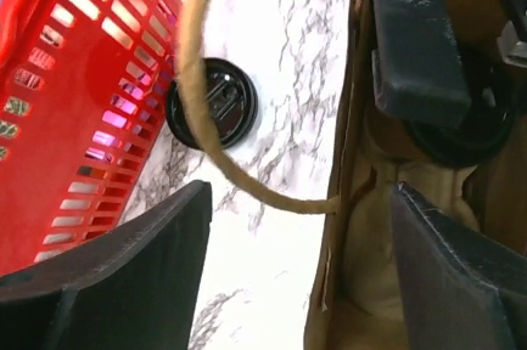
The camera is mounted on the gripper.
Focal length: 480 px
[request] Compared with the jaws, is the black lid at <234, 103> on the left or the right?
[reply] left
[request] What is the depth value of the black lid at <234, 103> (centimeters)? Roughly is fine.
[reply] 46 centimetres
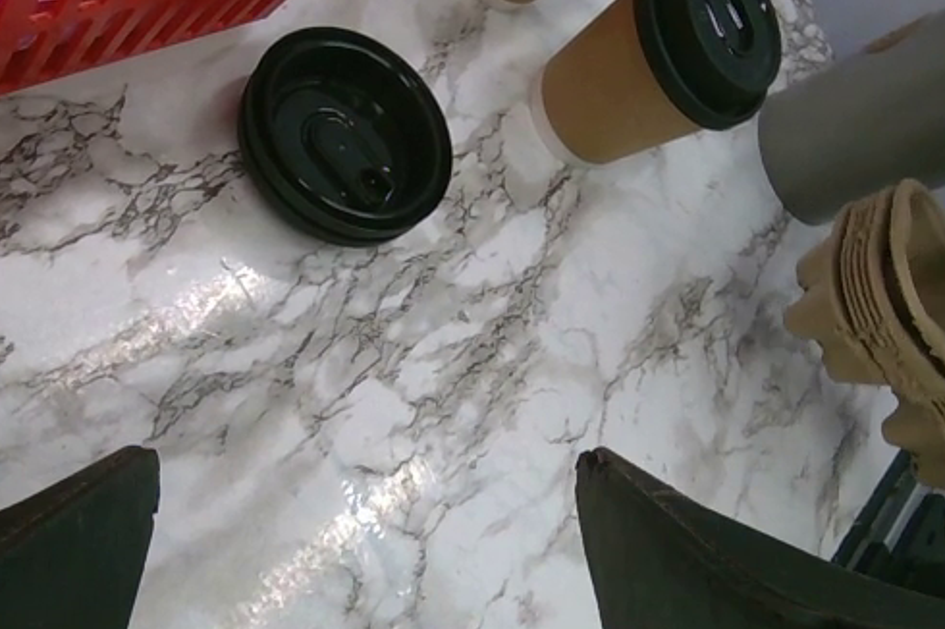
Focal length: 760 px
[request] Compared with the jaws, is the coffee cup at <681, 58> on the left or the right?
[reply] right
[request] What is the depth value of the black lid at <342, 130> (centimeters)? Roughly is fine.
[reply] 32 centimetres
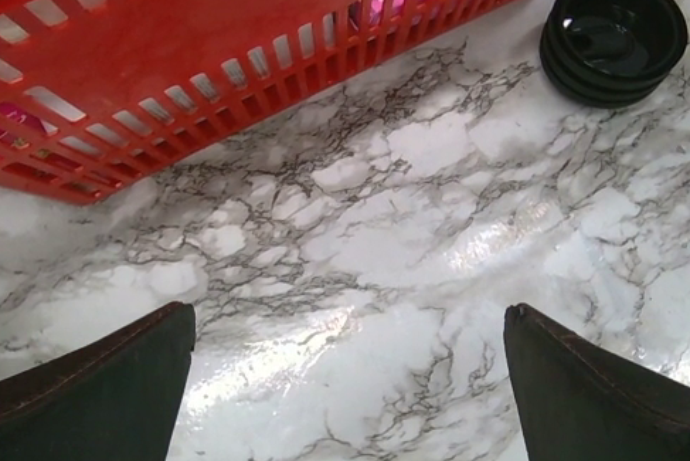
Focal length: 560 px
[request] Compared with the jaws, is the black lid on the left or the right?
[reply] right
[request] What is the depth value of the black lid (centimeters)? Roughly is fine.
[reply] 38 centimetres
